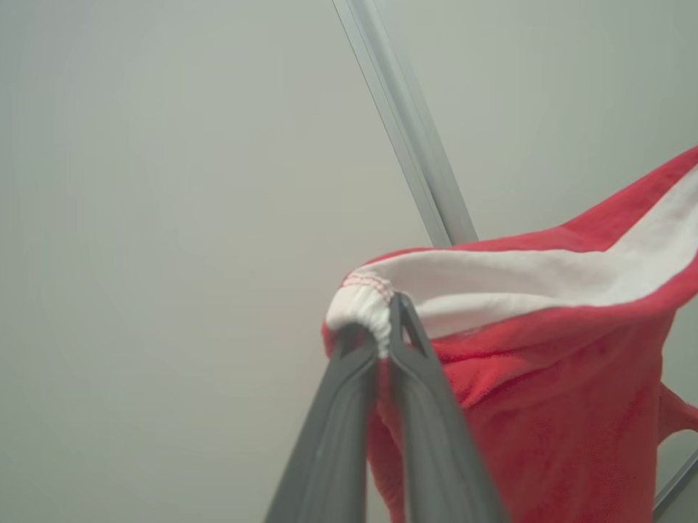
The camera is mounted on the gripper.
**Please identify which of the surface at <143, 435> and the surface at <406, 119> is nearest the camera.
A) the surface at <406, 119>
B) the surface at <143, 435>**
B)

**Tell me the distance between the surface at <33, 102> and the surface at <406, 119>.
A) 35.1 cm
B) 56.3 cm
C) 21.9 cm**
A)

**Distance of the surface at <105, 274> relative to the surface at <143, 435>?
A) 14.0 cm
B) 8.2 cm**
A)

